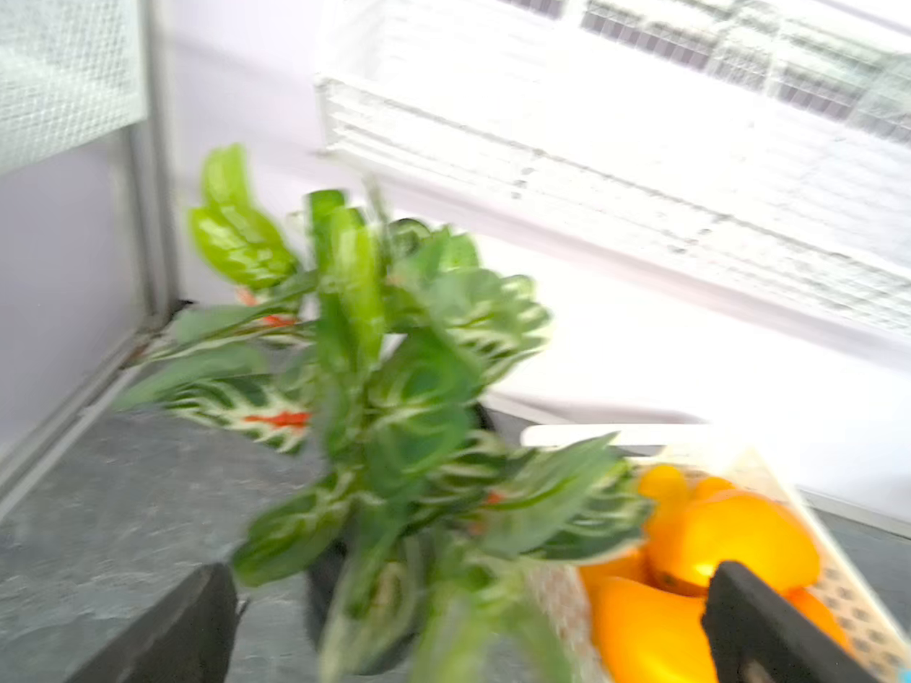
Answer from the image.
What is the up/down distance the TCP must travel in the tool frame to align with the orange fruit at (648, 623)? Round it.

Down by 19 cm

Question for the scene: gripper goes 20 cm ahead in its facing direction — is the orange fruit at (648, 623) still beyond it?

No

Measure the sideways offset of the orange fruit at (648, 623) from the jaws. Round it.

Right by 11 cm

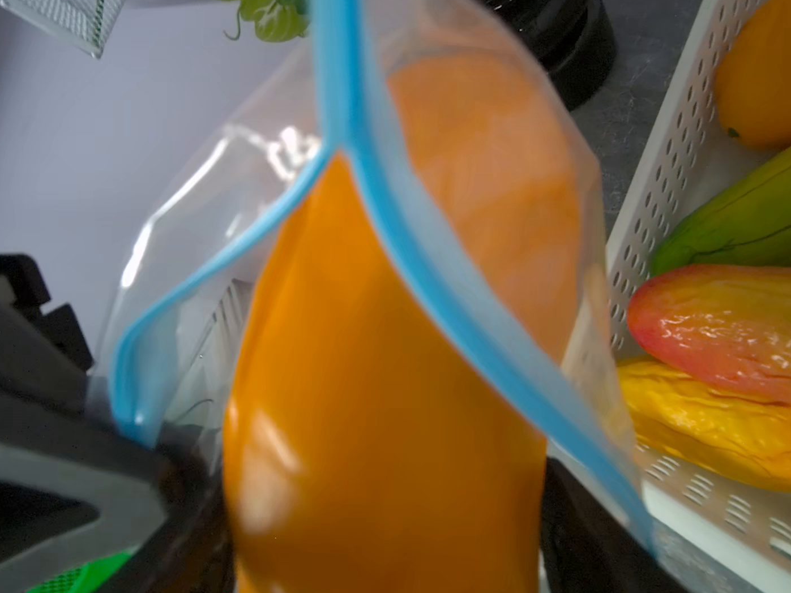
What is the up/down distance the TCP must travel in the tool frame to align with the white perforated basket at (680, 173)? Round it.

Up by 3 cm

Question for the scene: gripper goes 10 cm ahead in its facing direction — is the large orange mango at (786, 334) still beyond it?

No

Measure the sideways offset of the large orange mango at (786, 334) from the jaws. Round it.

Right by 15 cm

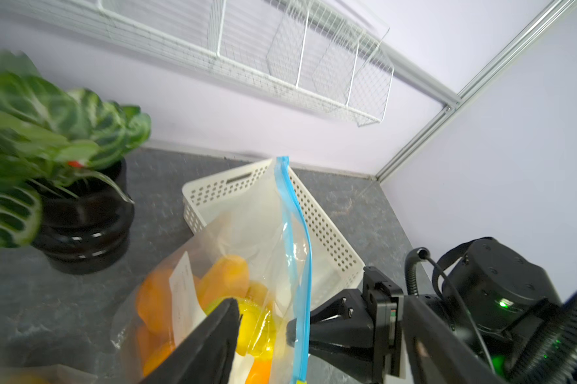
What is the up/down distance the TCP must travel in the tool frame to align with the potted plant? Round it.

Up by 4 cm

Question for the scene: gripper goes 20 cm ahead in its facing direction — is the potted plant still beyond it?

No

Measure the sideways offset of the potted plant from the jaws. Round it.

Left by 19 cm

